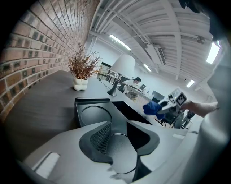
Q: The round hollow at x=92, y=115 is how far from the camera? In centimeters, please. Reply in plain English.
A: The distance between the lens and the round hollow at x=92, y=115 is 13.2 cm.
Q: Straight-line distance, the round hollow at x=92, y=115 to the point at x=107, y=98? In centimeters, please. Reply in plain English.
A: Straight-line distance, the round hollow at x=92, y=115 to the point at x=107, y=98: 9.4 cm.
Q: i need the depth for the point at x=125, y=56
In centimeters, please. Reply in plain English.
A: Relative to the camera, the point at x=125, y=56 sits at a depth of 37.0 cm.
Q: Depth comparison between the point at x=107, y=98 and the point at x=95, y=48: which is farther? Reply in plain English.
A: Of the point at x=107, y=98 and the point at x=95, y=48, the one farther from the camera is the point at x=95, y=48.
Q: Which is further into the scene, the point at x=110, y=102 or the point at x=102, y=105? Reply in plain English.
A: In this photo, of the point at x=110, y=102 and the point at x=102, y=105, the more distant one is the point at x=110, y=102.
